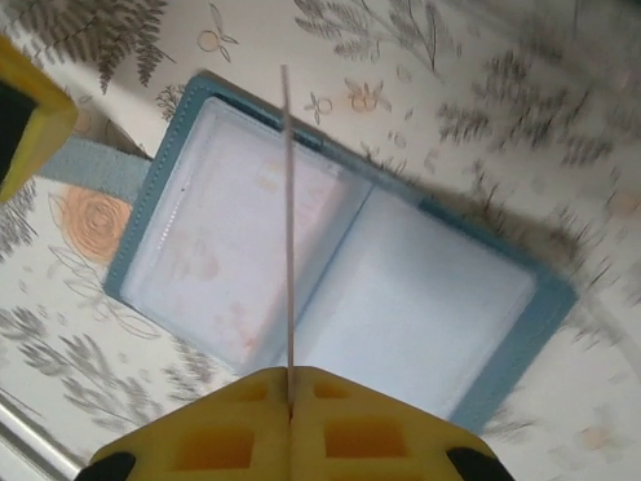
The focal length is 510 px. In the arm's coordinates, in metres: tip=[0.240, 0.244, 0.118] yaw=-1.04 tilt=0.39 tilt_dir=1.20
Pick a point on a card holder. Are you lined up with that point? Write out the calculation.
Card holder: at (421, 309)
Going straight down, the gripper lands at: (347, 266)
Offset right in the image ≈ 0.026 m
Offset up in the image ≈ -0.014 m
Image right, in the arm's axes = (cos(yaw), sin(yaw)) = (cos(-1.04), sin(-1.04)) = (0.506, -0.862)
Image up, in the arm's axes = (-sin(yaw), cos(yaw)) = (0.862, 0.506)
Move = offset right × image right + offset up × image up = 0.026 × (0.506, -0.862) + (-0.014) × (0.862, 0.506) = (0.001, -0.029) m
New position = tip + move = (0.240, 0.244) + (0.001, -0.029) = (0.241, 0.215) m
Distance to move = √(0.001² + (-0.029)²) = 0.029 m
Lined up (within 0.02 m)? 0.029 ≥ 0.02, so no
